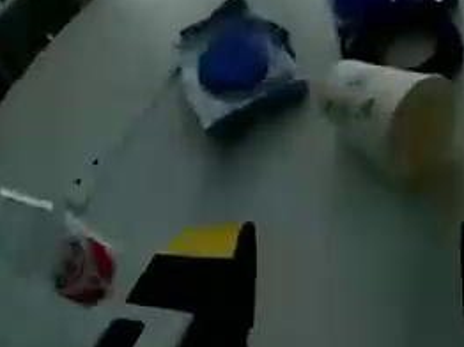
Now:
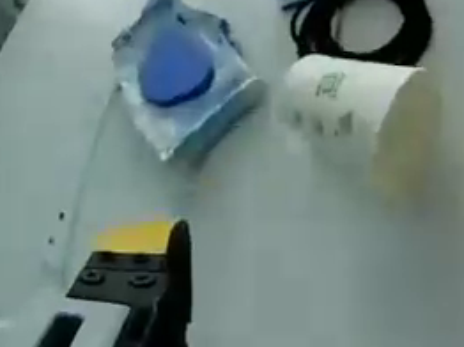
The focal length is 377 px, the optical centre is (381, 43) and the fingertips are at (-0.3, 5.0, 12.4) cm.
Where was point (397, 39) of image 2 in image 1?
[431, 61]
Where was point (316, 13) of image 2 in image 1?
[366, 35]
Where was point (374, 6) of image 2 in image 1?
[417, 35]
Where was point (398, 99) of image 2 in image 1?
[414, 97]
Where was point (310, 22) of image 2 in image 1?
[360, 41]
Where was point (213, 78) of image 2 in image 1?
[265, 74]
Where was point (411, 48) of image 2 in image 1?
[443, 69]
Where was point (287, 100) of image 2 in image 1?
[323, 92]
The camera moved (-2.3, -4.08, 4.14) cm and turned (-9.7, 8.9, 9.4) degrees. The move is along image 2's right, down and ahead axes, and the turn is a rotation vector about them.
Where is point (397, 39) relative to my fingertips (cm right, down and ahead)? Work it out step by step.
In image 1: (431, 61)
Lens distortion: small
With the camera's turn undone = (431, 61) rotated by (9.7, -8.9, -9.4) degrees = (369, -6)
Disparity in y = -6 - 39 = -45 px
Pixels from centre = -6 - 43 = -49 px
Depth = (focal length · move down - pixels from centre · move ahead) / disparity = (377 · (-4.08) - (-49) · 4.14) / (-45) = (-1538.16 - (-202.86)) / (-45) = -1335.3 / (-45) = 29.7 cm
Right of the camera = (x - centre x) · depth / focal length = (397 - 381) · 29.7 / 377 = 1.3 cm
Down from the camera = (y - centre y) · depth / focal length = (39 - 43) · 29.7 / 377 = -0.3 cm
From the fingertips = (right, down, depth) - fingertips = (1.3, -0.3, 29.7) - (-0.3, 5.0, 12.4) = (1.6, -5.3, 17.3) cm
Between the fingers? no
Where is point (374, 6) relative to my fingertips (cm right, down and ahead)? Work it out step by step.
In image 1: (417, 35)
Lens distortion: small
With the camera's turn undone = (417, 35) rotated by (9.7, -8.9, -9.4) degrees = (351, -31)
Disparity in y = -31 - 6 = -37 px
Pixels from centre = -31 - 43 = -74 px
Depth = (focal length · move down - pixels from centre · move ahead) / disparity = (377 · (-4.08) - (-74) · 4.14) / (-37) = (-1538.16 - (-306.36)) / (-37) = -1231.8 / (-37) = 33.3 cm
Right of the camera = (x - centre x) · depth / focal length = (374 - 381) · 33.3 / 377 = -0.6 cm
Down from the camera = (y - centre y) · depth / focal length = (6 - 43) · 33.3 / 377 = -3.3 cm
From the fingertips = (right, down, depth) - fingertips = (-0.6, -3.3, 33.3) - (-0.3, 5.0, 12.4) = (-0.3, -8.3, 20.9) cm
Between the fingers? no
